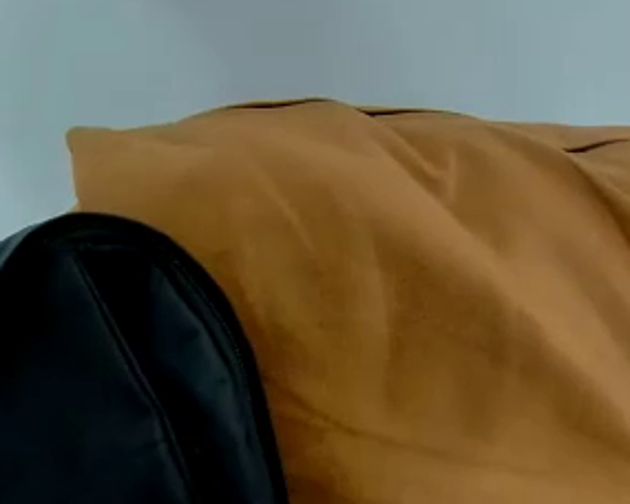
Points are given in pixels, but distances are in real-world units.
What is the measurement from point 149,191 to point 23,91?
34.7cm

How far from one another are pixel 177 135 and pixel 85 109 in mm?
249

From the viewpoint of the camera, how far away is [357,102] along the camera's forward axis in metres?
0.334

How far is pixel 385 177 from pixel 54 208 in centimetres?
45.1

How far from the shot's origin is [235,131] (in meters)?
0.189

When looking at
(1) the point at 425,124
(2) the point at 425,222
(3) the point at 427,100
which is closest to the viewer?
(2) the point at 425,222

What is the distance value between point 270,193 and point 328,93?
20.8 centimetres

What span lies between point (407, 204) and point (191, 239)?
0.102m

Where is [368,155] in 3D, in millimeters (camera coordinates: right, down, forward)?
(27, -48, 179)

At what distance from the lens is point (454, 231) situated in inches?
6.36

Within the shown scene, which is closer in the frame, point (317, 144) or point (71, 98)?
point (317, 144)

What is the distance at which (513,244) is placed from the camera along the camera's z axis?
6.49 inches

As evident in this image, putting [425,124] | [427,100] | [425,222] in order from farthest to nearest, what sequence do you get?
1. [427,100]
2. [425,124]
3. [425,222]

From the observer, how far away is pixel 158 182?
0.558 feet

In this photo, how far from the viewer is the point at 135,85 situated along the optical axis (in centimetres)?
33.0

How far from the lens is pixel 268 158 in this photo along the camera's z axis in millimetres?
174

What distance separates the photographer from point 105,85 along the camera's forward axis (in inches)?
12.95

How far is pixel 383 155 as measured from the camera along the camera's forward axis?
0.595 feet

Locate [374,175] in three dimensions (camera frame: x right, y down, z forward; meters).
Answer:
(0.028, -0.036, 0.171)

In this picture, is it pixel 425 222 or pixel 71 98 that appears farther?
pixel 71 98

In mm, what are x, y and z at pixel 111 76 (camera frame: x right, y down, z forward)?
(-198, -205, 325)

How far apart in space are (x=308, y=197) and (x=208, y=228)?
4.9 centimetres

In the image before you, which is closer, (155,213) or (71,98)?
(155,213)
